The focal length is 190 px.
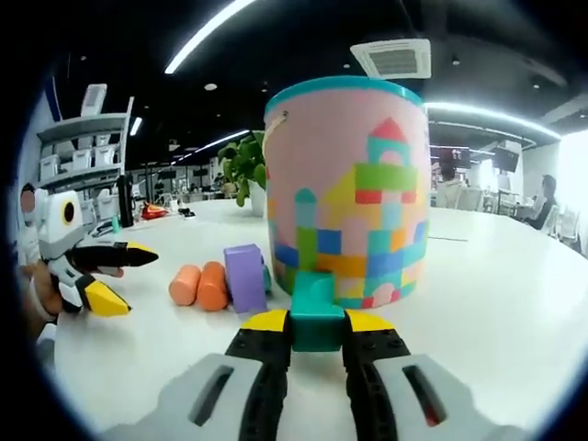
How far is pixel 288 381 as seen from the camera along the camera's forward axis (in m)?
0.089

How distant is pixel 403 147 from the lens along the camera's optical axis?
133 millimetres

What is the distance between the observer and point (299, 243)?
6.47 inches

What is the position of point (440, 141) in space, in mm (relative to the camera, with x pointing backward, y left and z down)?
(-4120, -3630, -2348)

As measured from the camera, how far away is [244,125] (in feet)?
14.338

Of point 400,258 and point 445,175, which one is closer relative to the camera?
point 400,258

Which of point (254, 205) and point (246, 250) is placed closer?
point (246, 250)

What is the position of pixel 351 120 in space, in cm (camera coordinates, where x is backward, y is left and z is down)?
(-12.5, -3.0, -7.7)

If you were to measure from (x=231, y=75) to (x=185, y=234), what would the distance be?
3129mm

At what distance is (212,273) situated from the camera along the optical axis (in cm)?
17.1

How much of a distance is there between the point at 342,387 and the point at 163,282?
24.2 cm

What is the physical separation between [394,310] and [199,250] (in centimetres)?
32.7

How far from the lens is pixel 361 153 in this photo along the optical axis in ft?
0.427

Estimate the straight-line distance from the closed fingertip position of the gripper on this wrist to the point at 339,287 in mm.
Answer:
32

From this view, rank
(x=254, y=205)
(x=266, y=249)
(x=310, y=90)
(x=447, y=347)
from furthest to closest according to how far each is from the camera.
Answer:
(x=254, y=205) > (x=266, y=249) > (x=310, y=90) > (x=447, y=347)

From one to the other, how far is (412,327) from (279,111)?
0.220 m

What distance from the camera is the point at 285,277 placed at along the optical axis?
19.0 cm

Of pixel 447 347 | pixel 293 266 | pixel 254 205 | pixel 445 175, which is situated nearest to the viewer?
pixel 447 347

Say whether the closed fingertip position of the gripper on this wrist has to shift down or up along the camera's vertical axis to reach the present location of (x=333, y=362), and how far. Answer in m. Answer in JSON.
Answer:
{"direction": "down", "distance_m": 0.036}

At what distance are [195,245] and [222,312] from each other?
0.247 metres

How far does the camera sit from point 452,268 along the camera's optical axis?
21.3cm

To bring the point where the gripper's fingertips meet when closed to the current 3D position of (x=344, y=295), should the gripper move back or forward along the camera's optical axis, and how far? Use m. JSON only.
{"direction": "forward", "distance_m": 0.031}

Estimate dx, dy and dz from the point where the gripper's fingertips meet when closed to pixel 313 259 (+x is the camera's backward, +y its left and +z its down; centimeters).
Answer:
(-3.2, 0.8, -2.7)

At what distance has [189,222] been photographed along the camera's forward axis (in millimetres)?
569

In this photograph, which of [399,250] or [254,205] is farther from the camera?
[254,205]

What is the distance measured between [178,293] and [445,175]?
10.459 ft

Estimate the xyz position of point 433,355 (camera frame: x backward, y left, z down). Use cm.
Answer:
(-9.3, -8.7, 9.2)
